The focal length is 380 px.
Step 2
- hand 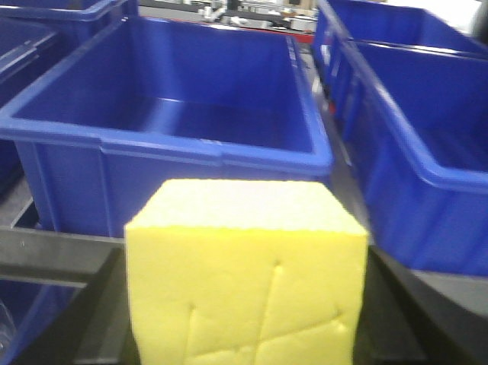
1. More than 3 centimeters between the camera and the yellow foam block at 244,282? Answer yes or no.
Yes
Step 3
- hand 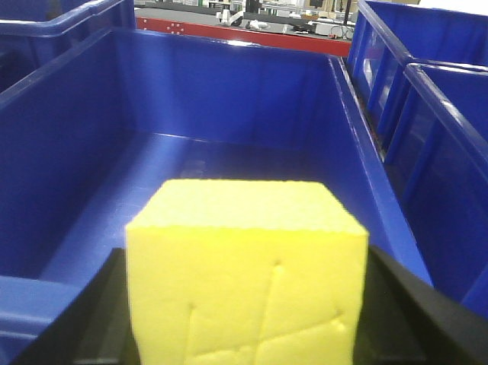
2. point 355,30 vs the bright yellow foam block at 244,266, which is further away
point 355,30
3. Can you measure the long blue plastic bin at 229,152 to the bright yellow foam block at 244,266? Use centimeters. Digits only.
55.5
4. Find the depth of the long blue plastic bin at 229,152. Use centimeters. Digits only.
62.9
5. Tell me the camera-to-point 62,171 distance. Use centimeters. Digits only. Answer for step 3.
46.7
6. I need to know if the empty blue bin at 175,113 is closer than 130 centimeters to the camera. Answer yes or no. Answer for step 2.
Yes
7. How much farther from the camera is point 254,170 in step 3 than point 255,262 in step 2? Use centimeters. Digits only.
51.5
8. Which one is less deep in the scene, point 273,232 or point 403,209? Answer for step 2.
point 273,232
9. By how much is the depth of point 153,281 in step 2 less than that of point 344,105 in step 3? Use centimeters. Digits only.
36.0
